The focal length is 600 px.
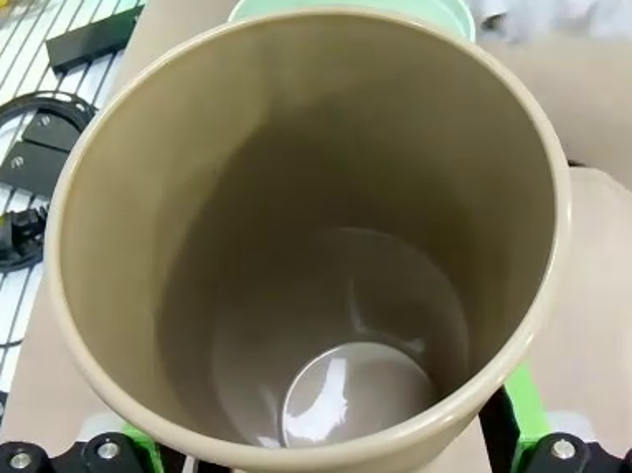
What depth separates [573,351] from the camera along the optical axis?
399 millimetres

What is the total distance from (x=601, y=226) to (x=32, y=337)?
44.6 centimetres

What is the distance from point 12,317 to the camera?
1.865 ft

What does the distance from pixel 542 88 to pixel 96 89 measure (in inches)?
20.78

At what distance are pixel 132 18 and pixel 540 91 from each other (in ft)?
1.765

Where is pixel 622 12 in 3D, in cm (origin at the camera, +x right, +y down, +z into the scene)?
(19.8, -14.1, 33.0)

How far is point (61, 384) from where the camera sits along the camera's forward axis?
396mm

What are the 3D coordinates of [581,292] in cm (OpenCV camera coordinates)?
(19.9, 4.5, 41.8)

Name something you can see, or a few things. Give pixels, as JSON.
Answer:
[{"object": "cup", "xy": [314, 238]}]

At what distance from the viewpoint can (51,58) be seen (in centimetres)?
71.2

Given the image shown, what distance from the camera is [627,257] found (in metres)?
0.442

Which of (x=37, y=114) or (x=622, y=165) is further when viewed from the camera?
(x=37, y=114)

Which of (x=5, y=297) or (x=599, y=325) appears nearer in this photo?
(x=599, y=325)

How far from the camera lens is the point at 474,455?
0.369 meters

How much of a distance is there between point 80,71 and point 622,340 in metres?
0.693

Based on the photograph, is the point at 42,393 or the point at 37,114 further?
the point at 37,114

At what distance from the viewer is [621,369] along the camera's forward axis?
1.277ft

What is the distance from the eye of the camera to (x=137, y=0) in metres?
0.777
